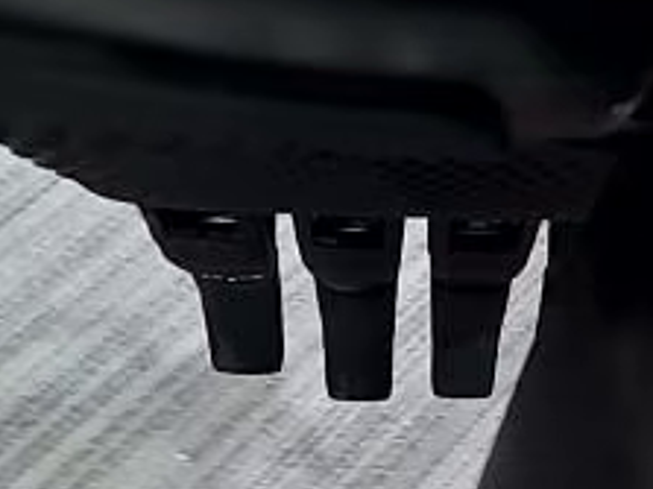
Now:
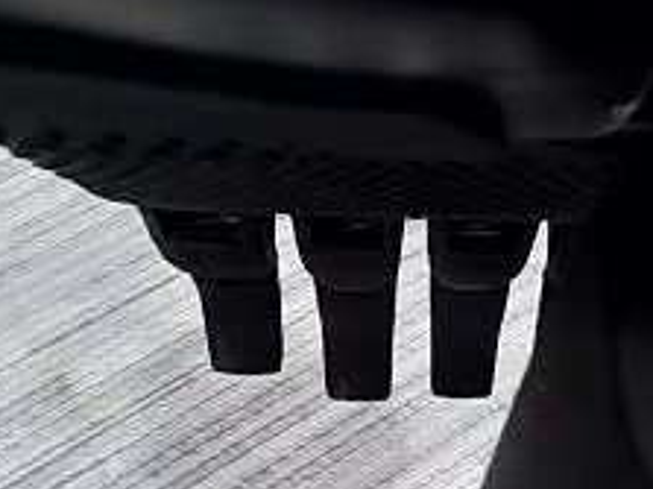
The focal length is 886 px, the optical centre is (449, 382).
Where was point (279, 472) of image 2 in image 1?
[133, 422]
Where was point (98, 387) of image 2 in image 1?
out of view
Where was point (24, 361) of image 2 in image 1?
out of view
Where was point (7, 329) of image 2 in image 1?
out of view
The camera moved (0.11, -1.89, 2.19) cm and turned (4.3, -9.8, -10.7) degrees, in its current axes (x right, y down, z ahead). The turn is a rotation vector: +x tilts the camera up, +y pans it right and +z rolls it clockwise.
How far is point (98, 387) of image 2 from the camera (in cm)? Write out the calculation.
Same point in image 1: out of view, so can't triangulate
Depth by eye: about 58.1 cm
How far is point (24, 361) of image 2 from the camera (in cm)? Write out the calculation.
Same point in image 1: out of view, so can't triangulate
Depth by eye: about 58.2 cm
